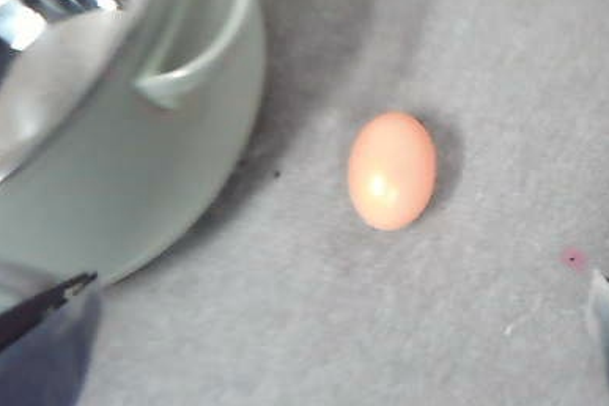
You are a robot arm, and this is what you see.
1. Robot self-check: advance 17 inches in gripper direction; still short of the egg? Format: JSON
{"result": false}
2. For alignment with the egg, what lateral step should the arm take, in inches? Format: JSON Positive means right.
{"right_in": 0.6}
